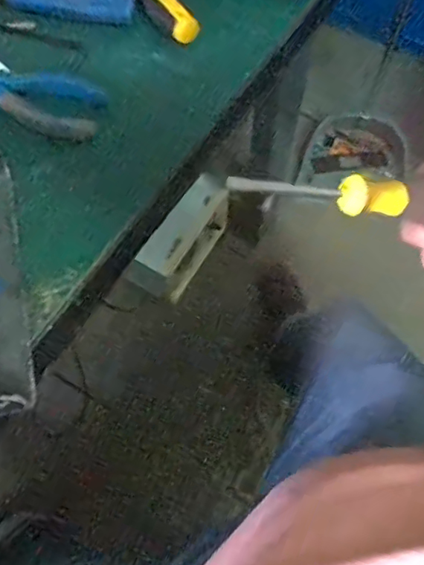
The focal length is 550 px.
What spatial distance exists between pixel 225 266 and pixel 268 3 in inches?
15.70

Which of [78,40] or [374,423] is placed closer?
[78,40]

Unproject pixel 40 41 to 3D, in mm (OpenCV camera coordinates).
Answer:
(-149, -210, 491)

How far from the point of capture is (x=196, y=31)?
46.9 centimetres

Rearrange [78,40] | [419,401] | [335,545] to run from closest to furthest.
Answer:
[335,545]
[78,40]
[419,401]

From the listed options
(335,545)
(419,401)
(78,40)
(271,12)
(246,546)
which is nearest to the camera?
(335,545)

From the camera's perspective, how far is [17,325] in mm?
355

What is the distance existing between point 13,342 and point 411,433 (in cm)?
42.4

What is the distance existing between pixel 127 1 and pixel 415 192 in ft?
0.974

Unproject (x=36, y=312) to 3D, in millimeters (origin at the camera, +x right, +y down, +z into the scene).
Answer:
(-116, 20, 372)

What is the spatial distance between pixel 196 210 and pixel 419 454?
82.3cm

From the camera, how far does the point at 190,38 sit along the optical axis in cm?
47.3

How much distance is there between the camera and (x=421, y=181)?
38.2cm

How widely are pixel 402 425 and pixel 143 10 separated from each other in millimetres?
479

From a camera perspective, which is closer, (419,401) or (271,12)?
(271,12)

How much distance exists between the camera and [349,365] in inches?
25.21

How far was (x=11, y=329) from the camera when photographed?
0.351 meters

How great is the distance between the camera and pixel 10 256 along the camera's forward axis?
0.376m

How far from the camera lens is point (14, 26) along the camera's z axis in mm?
493

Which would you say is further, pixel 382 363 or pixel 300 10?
pixel 382 363

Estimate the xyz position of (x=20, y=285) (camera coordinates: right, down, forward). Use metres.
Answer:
(-0.126, 0.002, 0.371)

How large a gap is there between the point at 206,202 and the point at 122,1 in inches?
27.19

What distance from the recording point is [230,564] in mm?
374
